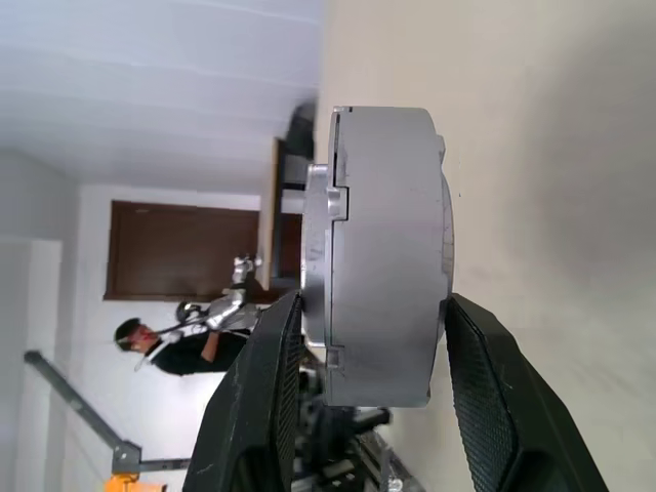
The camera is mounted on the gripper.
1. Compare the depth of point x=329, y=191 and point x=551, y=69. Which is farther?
point x=551, y=69
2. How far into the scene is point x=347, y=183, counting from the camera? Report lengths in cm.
8.9 centimeters
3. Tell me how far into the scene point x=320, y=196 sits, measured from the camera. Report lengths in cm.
9.6 centimeters
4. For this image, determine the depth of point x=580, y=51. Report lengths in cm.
16.3 centimeters
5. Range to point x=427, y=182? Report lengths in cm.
8.8 centimeters
